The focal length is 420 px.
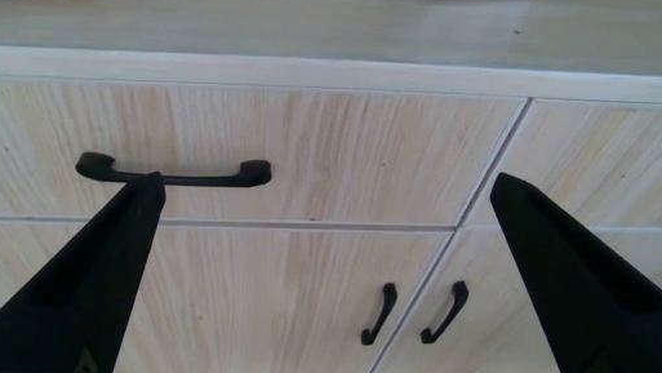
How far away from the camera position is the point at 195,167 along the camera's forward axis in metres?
0.283

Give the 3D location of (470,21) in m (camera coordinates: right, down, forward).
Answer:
(0.092, -0.110, 0.290)

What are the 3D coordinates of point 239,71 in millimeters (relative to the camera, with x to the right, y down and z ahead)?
(-52, -65, 238)

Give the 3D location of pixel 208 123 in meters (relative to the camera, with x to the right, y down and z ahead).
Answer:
(-0.076, -0.039, 0.258)

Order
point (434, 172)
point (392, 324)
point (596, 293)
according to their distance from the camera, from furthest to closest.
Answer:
point (392, 324)
point (434, 172)
point (596, 293)

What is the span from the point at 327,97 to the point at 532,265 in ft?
0.560

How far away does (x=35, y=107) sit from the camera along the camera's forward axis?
23.7 cm

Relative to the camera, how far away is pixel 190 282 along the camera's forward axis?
15.00 inches

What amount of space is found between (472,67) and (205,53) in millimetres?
154

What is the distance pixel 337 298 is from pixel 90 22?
317 mm

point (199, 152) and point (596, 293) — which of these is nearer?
point (596, 293)

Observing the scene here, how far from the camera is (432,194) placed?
32.7cm

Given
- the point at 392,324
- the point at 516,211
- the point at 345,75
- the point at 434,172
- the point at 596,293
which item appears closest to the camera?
the point at 596,293

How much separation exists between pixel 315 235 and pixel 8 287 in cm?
29.8

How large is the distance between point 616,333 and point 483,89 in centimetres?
20.7

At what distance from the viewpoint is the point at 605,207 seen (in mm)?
359

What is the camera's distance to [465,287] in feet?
1.388

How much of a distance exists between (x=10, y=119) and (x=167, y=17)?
113 millimetres

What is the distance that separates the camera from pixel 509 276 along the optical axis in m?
0.423

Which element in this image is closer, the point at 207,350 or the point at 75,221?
the point at 75,221

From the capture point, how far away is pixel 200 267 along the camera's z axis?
365mm

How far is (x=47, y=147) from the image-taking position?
25.8cm

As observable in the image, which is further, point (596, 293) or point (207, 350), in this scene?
point (207, 350)
